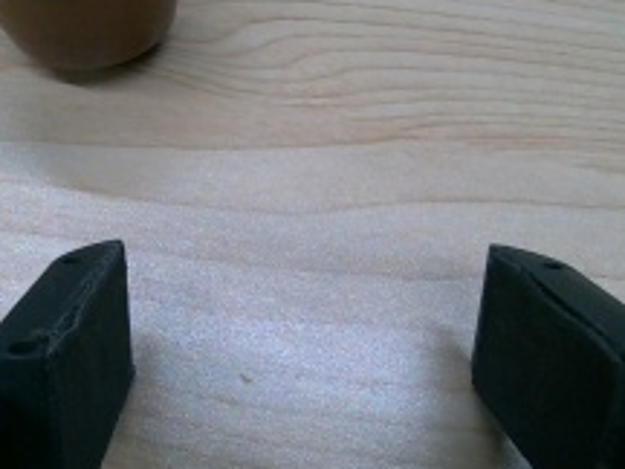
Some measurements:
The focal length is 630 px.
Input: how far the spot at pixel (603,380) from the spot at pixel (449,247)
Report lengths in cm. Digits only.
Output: 5.6
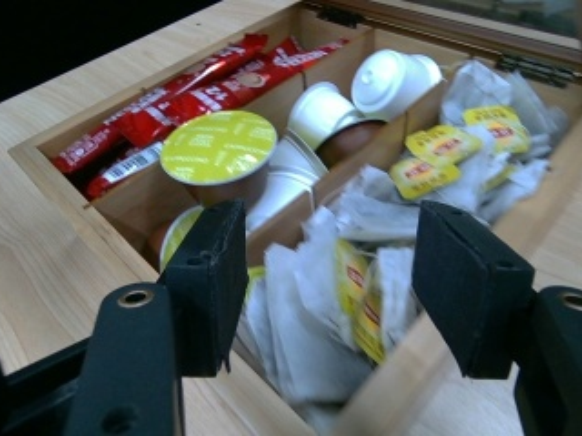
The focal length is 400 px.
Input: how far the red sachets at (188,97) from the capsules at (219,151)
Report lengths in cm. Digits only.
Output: 5.5
